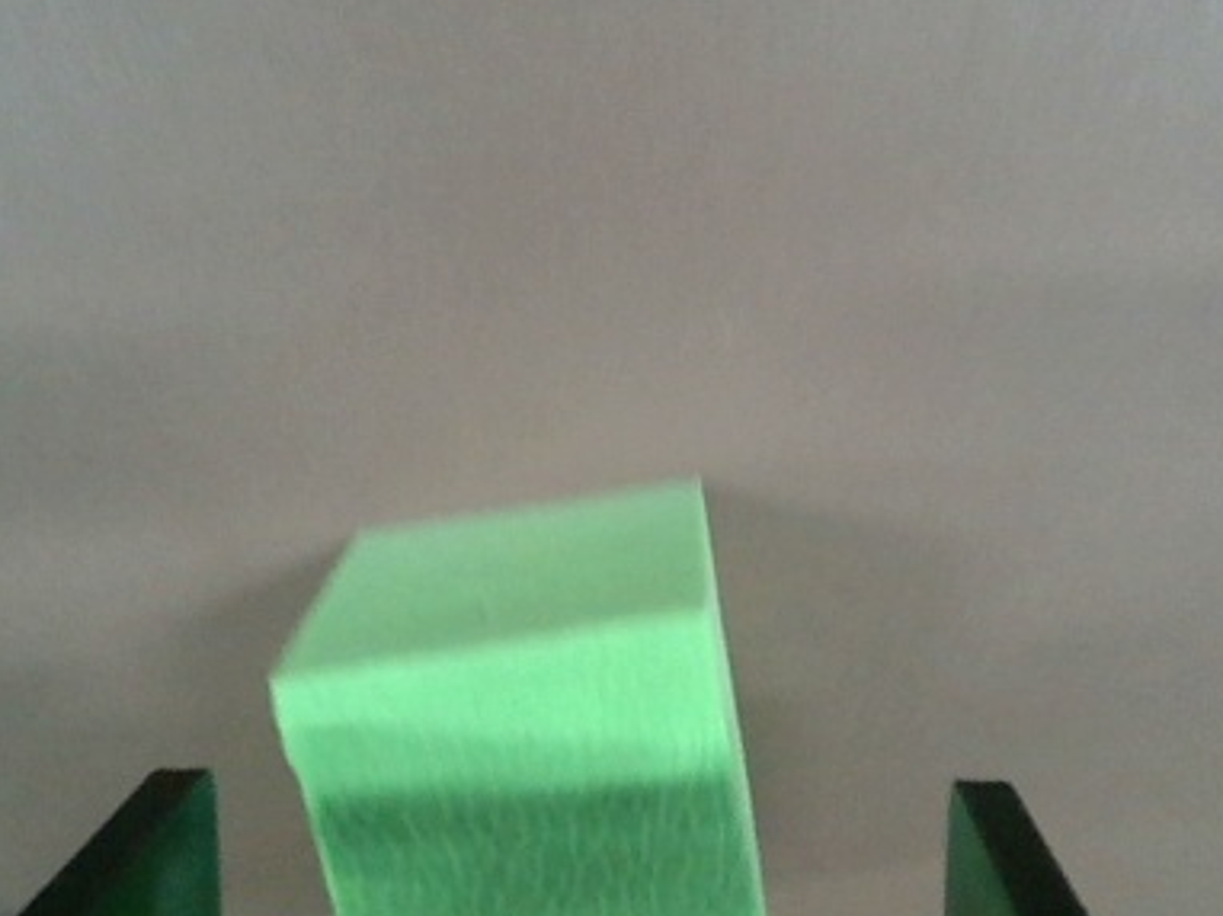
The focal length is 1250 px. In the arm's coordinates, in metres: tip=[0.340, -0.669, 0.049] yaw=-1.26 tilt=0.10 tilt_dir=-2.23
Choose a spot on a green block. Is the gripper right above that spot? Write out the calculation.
Green block: at (507, 719)
Spot straight below the gripper: (585, 841)
Gap right in the picture ~ -0.010 m
Gap up in the picture ~ 0.019 m
Picture right, in the arm's axes = (cos(yaw), sin(yaw)) = (cos(-1.26), sin(-1.26)) = (0.306, -0.952)
Picture up, in the arm's axes = (-sin(yaw), cos(yaw)) = (0.952, 0.306)
Move = gap right * picture right + gap up * picture up = -0.010 * (0.306, -0.952) + 0.019 * (0.952, 0.306) = (0.015, 0.015) m
Goal = tip + move = (0.340, -0.669) + (0.015, 0.015) = (0.355, -0.654) m
Length of the move = sqrt(0.015**2 + 0.015**2) = 0.021 m
Lined up (within 0.02 m)? 0.021 >= 0.02, so no
